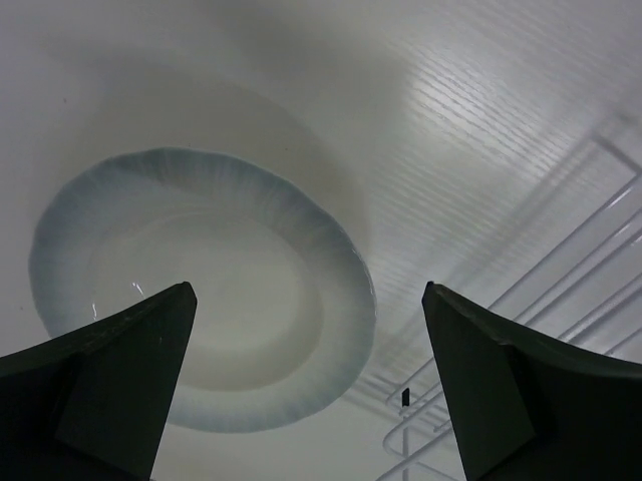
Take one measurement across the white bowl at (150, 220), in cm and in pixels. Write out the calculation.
Real span ≈ 18.9 cm
Edges: (67, 184), (348, 387)
Span in the image = sqrt((348 - 67)^2 + (387 - 184)^2) = 347 px
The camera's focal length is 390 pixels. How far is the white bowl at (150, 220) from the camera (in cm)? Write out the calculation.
Depth = focal length * real span / span in the image = 390 * 18.9 / 347 = 21.2 cm
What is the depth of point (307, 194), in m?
0.202
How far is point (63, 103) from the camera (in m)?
0.189
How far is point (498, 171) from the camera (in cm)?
19.5
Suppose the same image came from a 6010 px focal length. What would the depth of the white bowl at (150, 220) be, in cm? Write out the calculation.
Depth = focal length * real span / span in the image = 6010 * 18.9 / 347 = 327.3 cm
